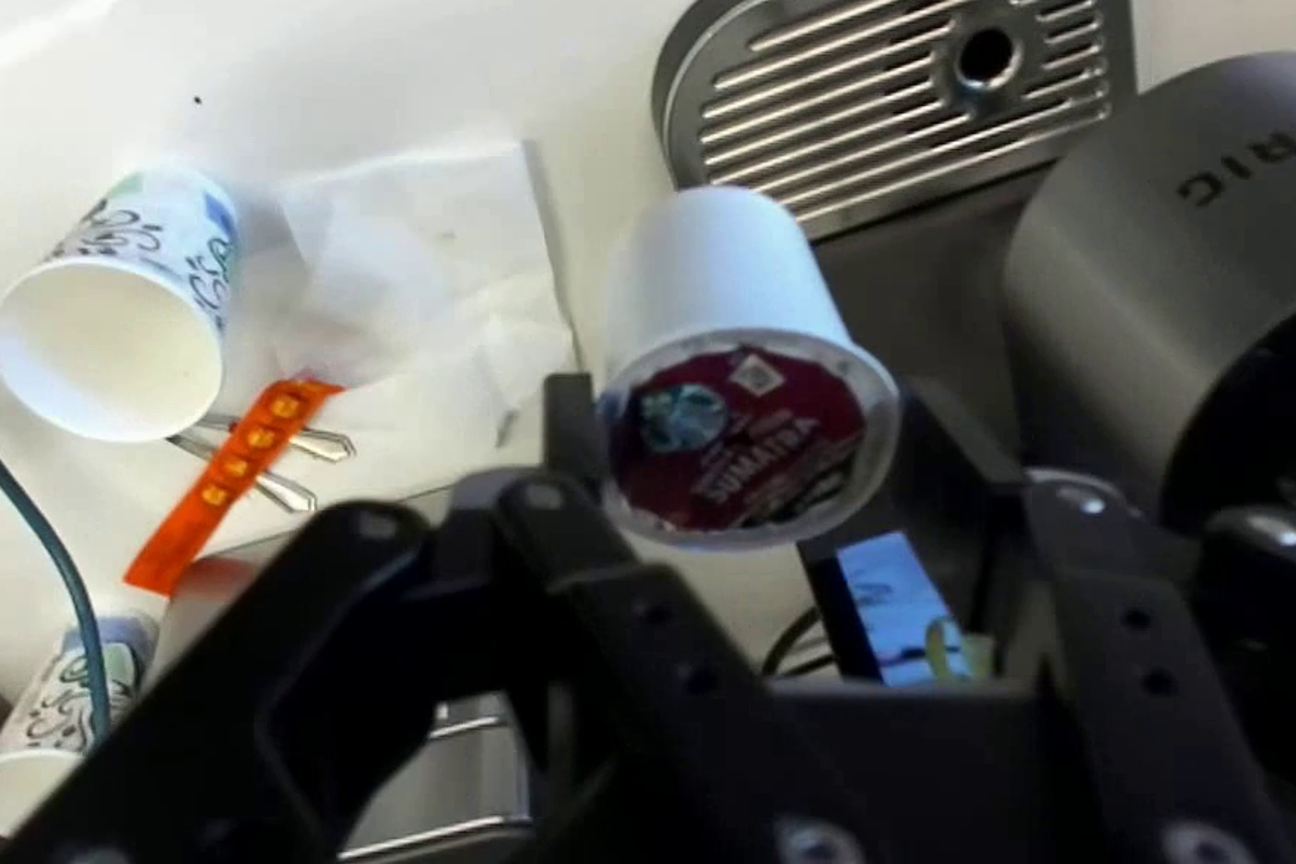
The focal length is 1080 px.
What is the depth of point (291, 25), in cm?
47.3
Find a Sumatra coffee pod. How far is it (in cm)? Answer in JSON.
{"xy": [749, 409], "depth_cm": 16.6}
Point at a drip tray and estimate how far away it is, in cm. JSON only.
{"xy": [886, 70], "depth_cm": 45.5}
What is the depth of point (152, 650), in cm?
62.9
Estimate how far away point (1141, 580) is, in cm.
10.3
